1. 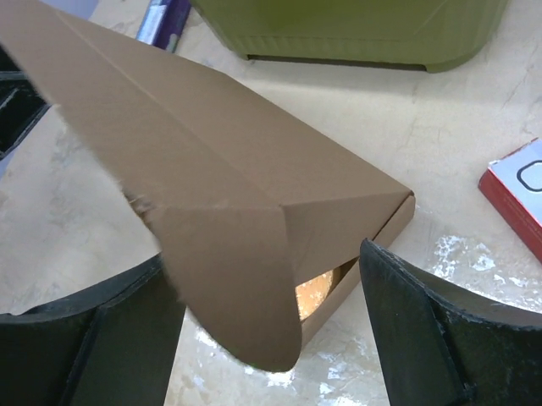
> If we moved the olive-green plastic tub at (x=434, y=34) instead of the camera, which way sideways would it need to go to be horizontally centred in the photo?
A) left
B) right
A
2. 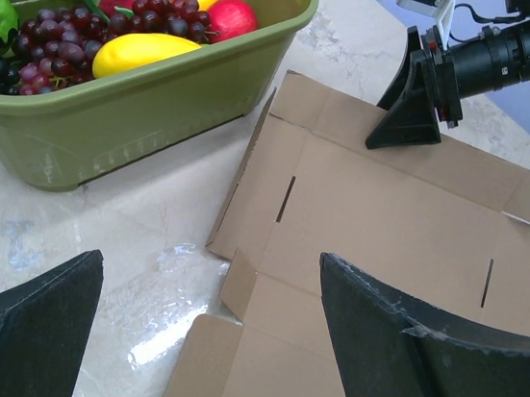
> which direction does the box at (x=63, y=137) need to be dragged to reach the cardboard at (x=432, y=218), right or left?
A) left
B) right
B
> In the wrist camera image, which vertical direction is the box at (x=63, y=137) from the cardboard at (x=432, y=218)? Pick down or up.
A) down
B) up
B
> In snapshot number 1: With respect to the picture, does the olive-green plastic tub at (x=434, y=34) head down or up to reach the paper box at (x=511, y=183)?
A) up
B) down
B
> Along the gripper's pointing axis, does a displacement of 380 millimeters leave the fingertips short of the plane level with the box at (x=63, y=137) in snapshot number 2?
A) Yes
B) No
B
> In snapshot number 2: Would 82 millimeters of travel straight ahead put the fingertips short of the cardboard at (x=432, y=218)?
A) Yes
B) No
A
